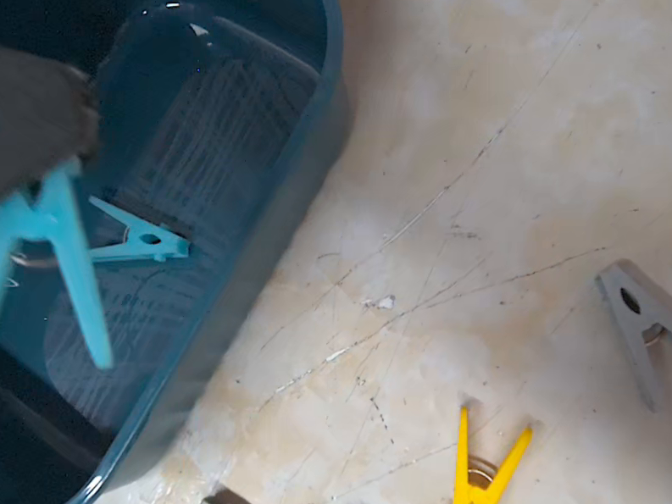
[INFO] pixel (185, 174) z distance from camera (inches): 11.4
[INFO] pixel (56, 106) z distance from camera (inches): 4.6
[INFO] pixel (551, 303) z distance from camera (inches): 9.5
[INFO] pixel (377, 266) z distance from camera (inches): 10.3
